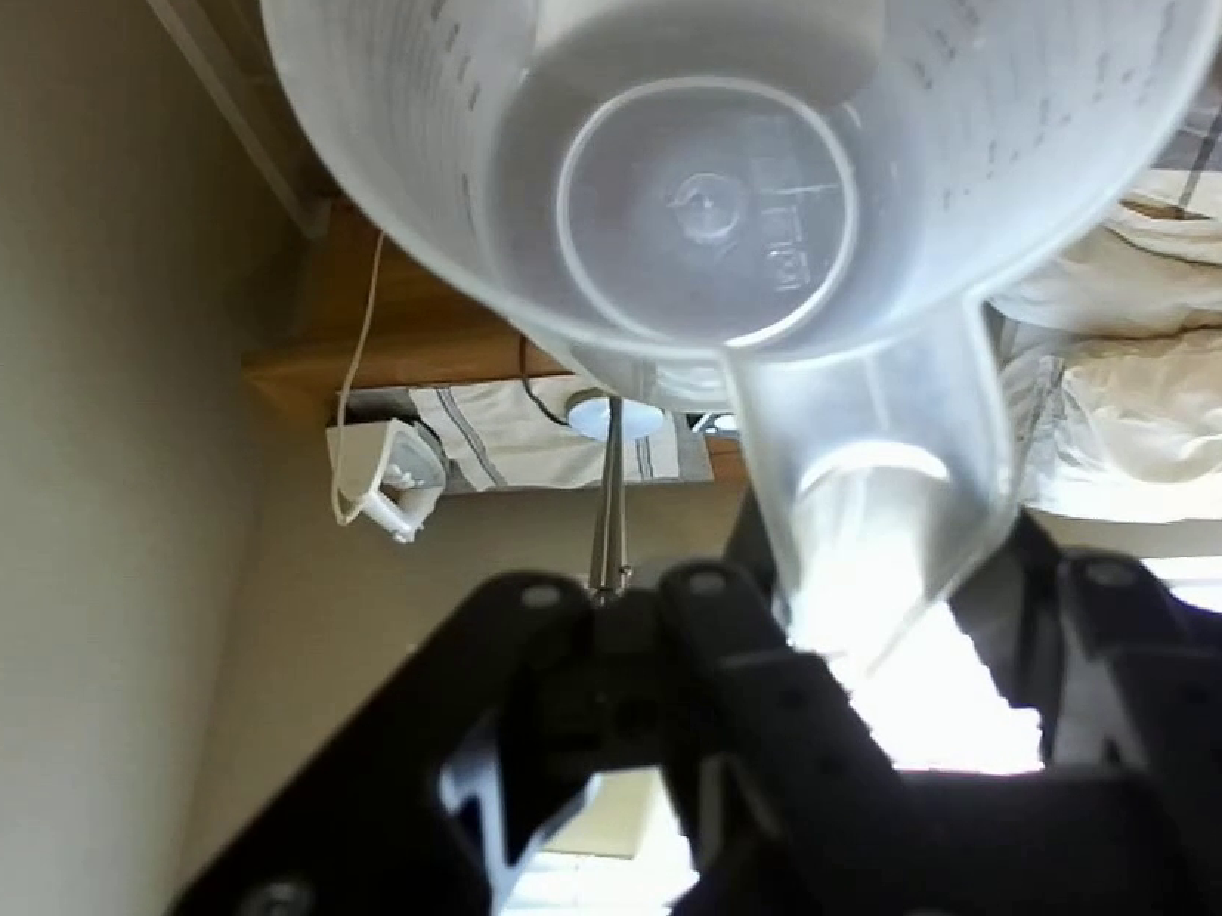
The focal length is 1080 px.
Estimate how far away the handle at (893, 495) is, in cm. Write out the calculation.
True span ~ 3.4 cm
Edges: (767, 525), (1012, 468)
Span in pixels = sqrt((1012 - 767)**2 + (525 - 468)**2) = 252 px
Depth = focal length * true span / span in pixels = 1080 * 3.4 / 252 = 14.6 cm
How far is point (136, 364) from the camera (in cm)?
140.1
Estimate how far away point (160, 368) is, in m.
1.450
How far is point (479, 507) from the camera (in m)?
1.800
